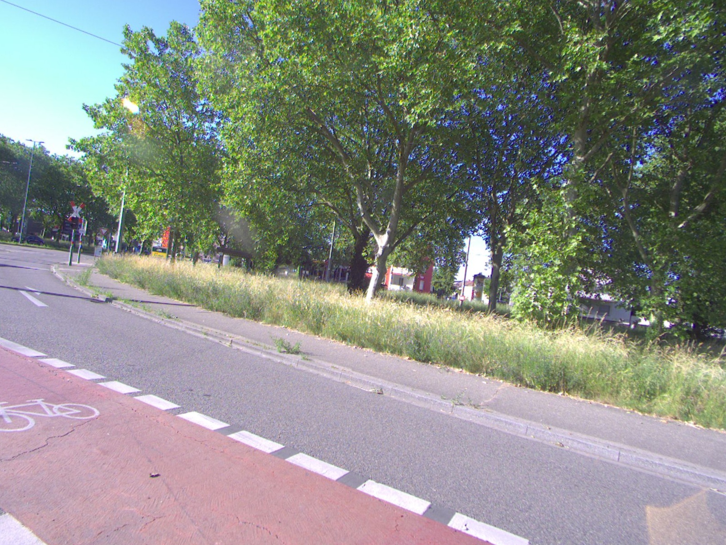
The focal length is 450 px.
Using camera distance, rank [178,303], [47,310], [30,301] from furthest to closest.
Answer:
[178,303], [30,301], [47,310]

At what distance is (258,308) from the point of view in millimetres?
13261

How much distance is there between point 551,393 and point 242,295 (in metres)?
8.45

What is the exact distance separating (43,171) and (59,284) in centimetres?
7652

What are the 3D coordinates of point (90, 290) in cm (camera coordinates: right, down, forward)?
(-980, 63, 1560)

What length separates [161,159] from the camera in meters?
26.5

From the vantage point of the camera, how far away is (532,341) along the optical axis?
9.03 meters

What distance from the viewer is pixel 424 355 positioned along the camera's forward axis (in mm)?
9206

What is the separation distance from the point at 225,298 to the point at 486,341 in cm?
828

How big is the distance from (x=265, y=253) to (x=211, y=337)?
2433 cm

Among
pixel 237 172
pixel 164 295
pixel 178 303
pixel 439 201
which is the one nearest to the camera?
pixel 178 303

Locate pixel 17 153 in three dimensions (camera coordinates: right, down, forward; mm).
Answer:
(-59378, -19645, 74277)

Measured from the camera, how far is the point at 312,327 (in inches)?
434

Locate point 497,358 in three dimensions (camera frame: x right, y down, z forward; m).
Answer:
(2.60, 1.61, 8.82)

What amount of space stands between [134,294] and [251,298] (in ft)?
18.2

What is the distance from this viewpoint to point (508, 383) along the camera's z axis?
27.0ft

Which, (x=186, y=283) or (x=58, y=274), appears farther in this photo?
(x=58, y=274)

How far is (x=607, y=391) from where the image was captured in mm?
7673

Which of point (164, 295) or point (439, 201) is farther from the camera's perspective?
point (439, 201)

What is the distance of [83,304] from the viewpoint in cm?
1246

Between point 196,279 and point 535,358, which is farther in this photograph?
point 196,279

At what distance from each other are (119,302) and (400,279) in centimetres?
5712

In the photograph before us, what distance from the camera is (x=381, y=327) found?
1051cm
